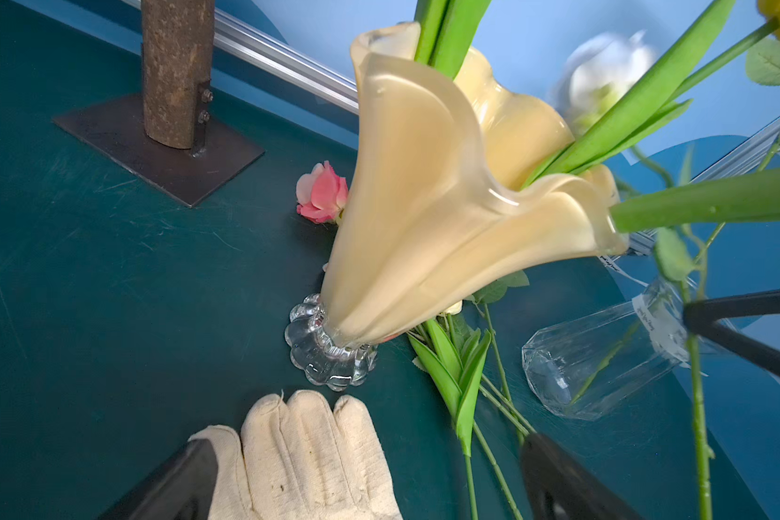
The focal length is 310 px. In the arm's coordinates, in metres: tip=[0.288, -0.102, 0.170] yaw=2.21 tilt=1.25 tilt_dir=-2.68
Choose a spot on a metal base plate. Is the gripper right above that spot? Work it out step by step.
Metal base plate: at (186, 173)
Going straight down, the gripper lands at: (261, 500)
Error right in the image ≈ -0.130 m
Error up in the image ≈ 0.245 m
Image right, in the arm's axes = (cos(yaw), sin(yaw)) = (cos(2.21), sin(2.21)) = (-0.597, 0.803)
Image up, in the arm's axes = (-sin(yaw), cos(yaw)) = (-0.803, -0.597)
Move = error right × image right + error up × image up = -0.130 × (-0.597, 0.803) + 0.245 × (-0.803, -0.597) = (-0.119, -0.251) m
Goal = tip + move = (0.288, -0.102) + (-0.119, -0.251) = (0.169, -0.353) m
Length of the move = √((-0.119)² + (-0.251)²) = 0.278 m
Lined up (within 0.02 m)? 0.278 ≥ 0.02, so no
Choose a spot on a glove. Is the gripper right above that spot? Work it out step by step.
Glove: at (311, 470)
Going straight down, the gripper lands at: (261, 500)
Error right in the image ≈ 0.030 m
Error up in the image ≈ 0.017 m
Image right, in the arm's axes = (cos(yaw), sin(yaw)) = (cos(2.21), sin(2.21)) = (-0.597, 0.803)
Image up, in the arm's axes = (-sin(yaw), cos(yaw)) = (-0.803, -0.597)
Move = error right × image right + error up × image up = 0.030 × (-0.597, 0.803) + 0.017 × (-0.803, -0.597) = (-0.032, 0.014) m
Goal = tip + move = (0.288, -0.102) + (-0.032, 0.014) = (0.256, -0.088) m
Length of the move = √((-0.032)² + 0.014²) = 0.035 m
Lined up (within 0.02 m)? 0.035 ≥ 0.02, so no
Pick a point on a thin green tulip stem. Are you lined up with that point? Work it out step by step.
Thin green tulip stem: at (505, 489)
Going straight down, the gripper lands at: (261, 500)
Error right in the image ≈ 0.214 m
Error up in the image ≈ 0.018 m
Image right, in the arm's axes = (cos(yaw), sin(yaw)) = (cos(2.21), sin(2.21)) = (-0.597, 0.803)
Image up, in the arm's axes = (-sin(yaw), cos(yaw)) = (-0.803, -0.597)
Move = error right × image right + error up × image up = 0.214 × (-0.597, 0.803) + 0.018 × (-0.803, -0.597) = (-0.142, 0.161) m
Goal = tip + move = (0.288, -0.102) + (-0.142, 0.161) = (0.146, 0.059) m
Length of the move = √((-0.142)² + 0.161²) = 0.215 m
Lined up (within 0.02 m)? 0.215 ≥ 0.02, so no
